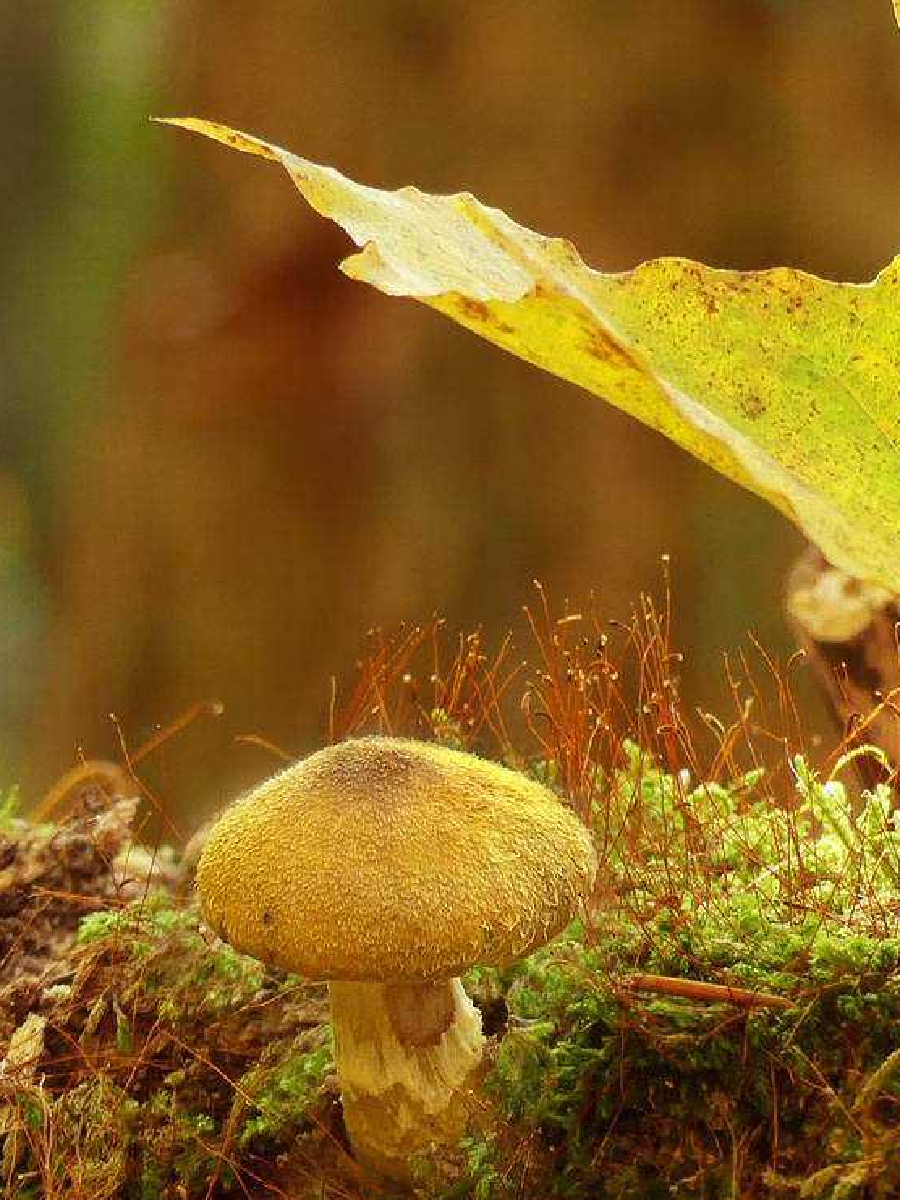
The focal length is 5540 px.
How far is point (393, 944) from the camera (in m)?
0.442
